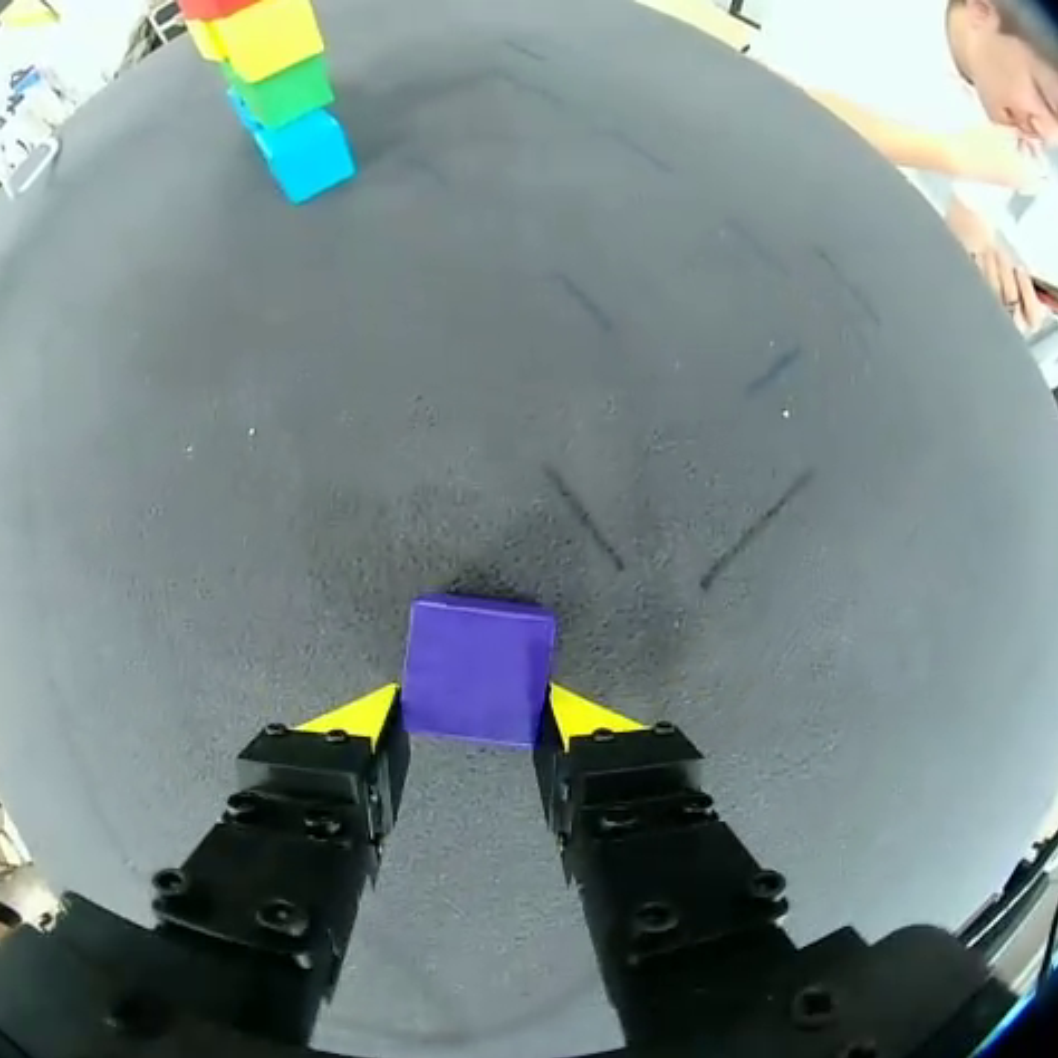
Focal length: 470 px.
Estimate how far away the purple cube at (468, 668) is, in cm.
9.4
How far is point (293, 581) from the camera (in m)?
0.127
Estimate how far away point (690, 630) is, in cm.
11.9
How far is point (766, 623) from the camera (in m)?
0.118
